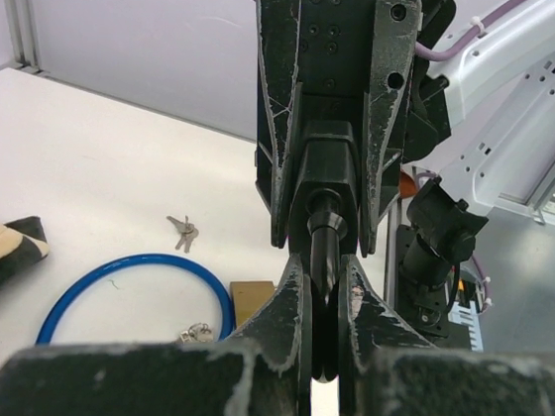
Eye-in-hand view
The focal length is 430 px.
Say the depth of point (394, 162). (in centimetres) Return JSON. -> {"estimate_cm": 22.0}
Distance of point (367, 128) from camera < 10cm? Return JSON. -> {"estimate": false}
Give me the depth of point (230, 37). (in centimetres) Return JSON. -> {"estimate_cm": 76.8}
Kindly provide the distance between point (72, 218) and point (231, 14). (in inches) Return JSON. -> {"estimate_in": 16.8}
